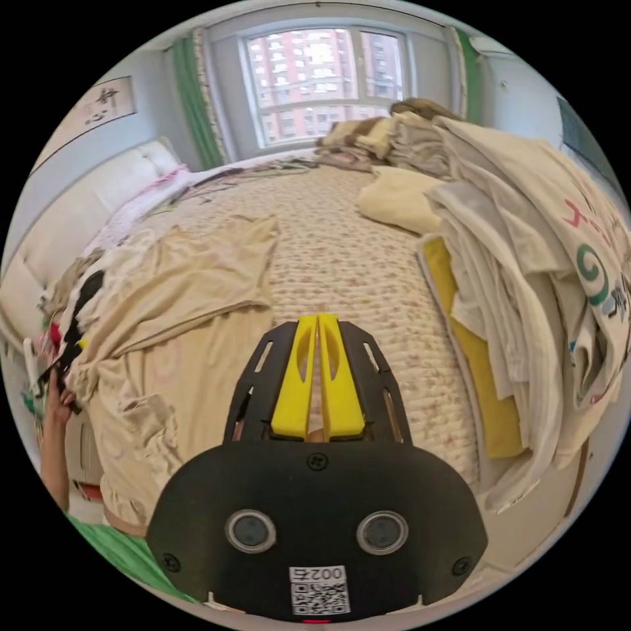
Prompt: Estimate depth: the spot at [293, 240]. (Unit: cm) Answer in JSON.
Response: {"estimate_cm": 34.5}

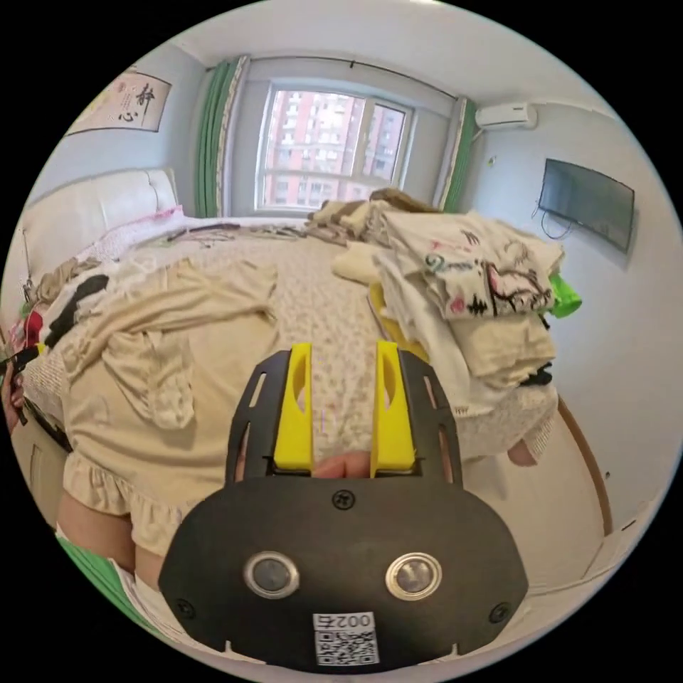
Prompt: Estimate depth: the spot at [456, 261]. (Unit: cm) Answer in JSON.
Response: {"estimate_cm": 25.3}

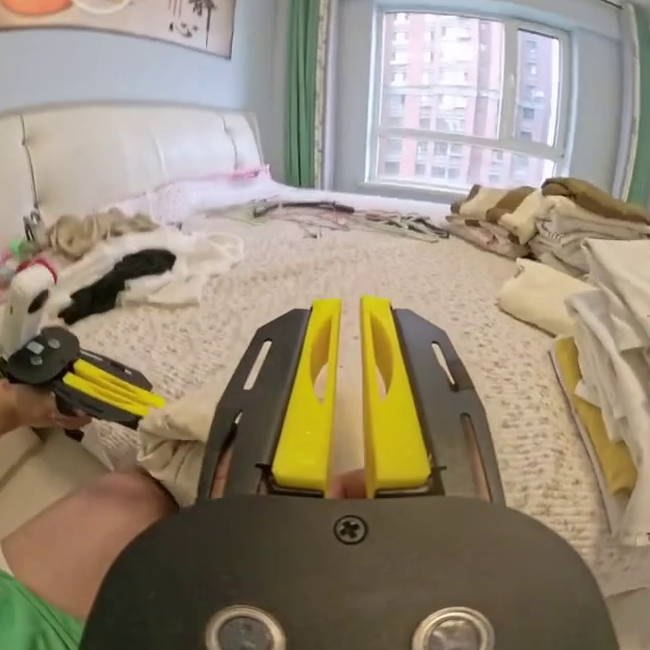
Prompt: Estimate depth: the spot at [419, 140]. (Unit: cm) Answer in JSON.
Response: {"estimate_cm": 238.5}

